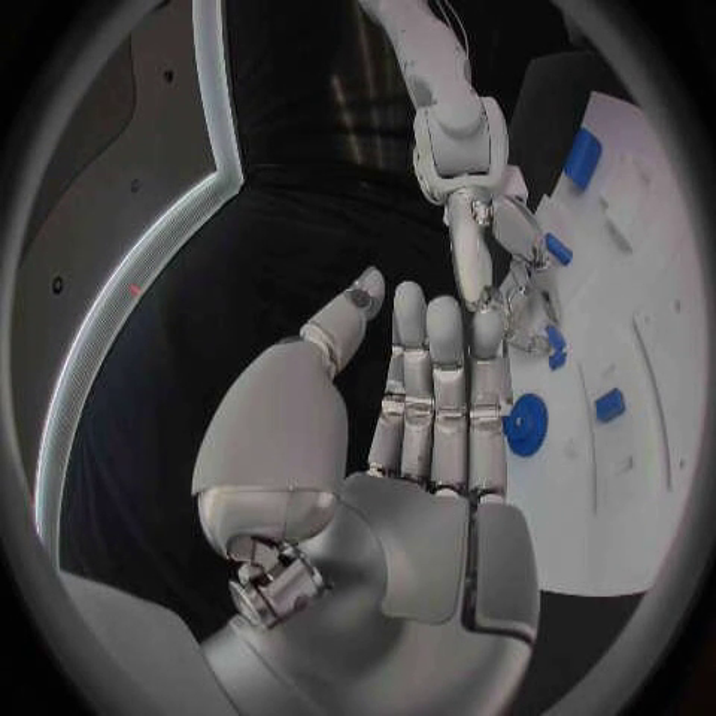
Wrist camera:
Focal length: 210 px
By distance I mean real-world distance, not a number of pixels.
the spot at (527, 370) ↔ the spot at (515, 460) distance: 99 mm
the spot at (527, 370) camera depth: 221 mm
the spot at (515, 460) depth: 201 mm
